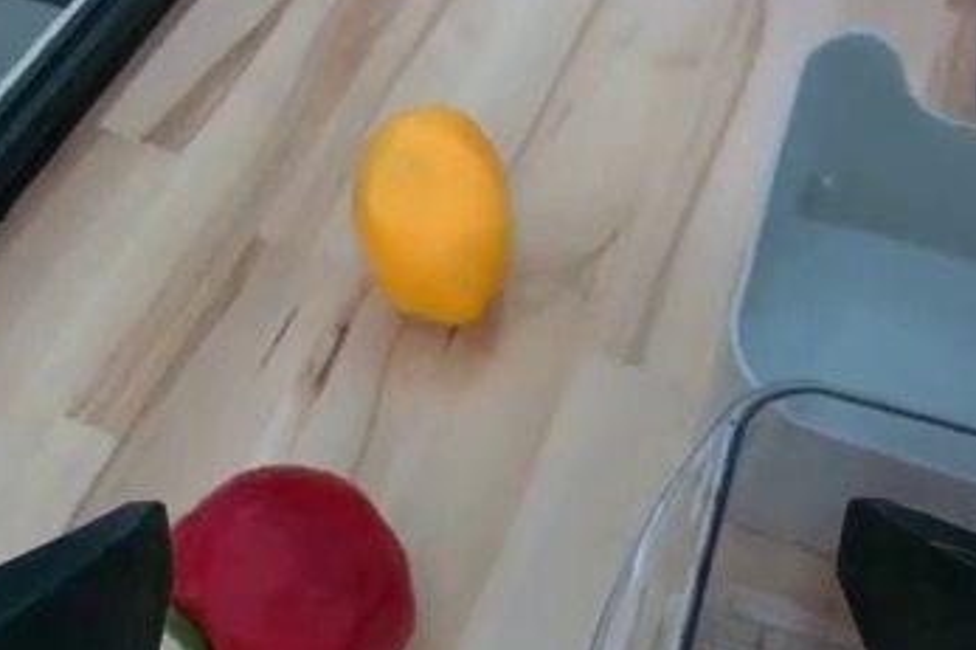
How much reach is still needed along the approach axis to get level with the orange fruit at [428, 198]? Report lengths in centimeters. 19.4 centimeters
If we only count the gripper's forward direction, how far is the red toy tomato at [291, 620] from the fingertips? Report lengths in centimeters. 8.9 centimeters
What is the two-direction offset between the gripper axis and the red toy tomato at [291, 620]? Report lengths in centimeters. left 4.2 centimeters, then down 7.1 centimeters
